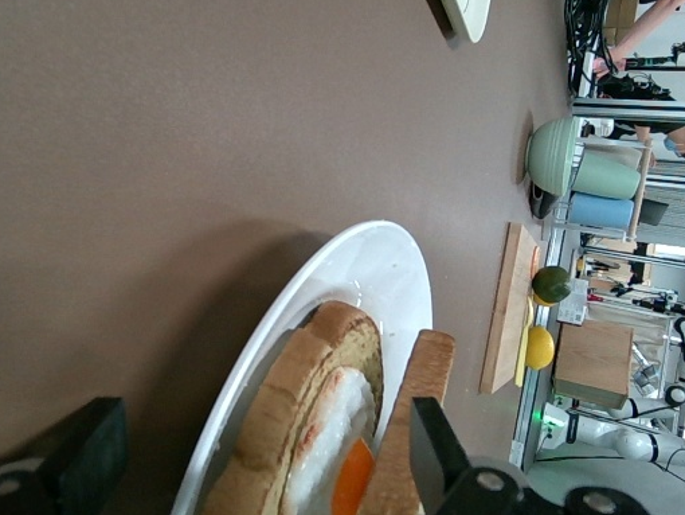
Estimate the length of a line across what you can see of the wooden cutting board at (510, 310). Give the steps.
Physical size: about 23.8 cm
Opposite edges: (496, 390), (525, 228)
Size in the image = sqrt((525 - 496)^2 + (390 - 228)^2) = 165 px
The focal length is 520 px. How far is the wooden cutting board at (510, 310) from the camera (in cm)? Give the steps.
Distance from the camera = focal length * physical size / size in the image = 520 * 23.8 / 165 = 75.0 cm
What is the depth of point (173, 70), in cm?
14.8
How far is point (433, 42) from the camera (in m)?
0.34
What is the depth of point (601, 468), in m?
2.25
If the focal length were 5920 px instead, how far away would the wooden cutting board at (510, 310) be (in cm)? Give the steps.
Distance from the camera = focal length * physical size / size in the image = 5920 * 23.8 / 165 = 853.9 cm
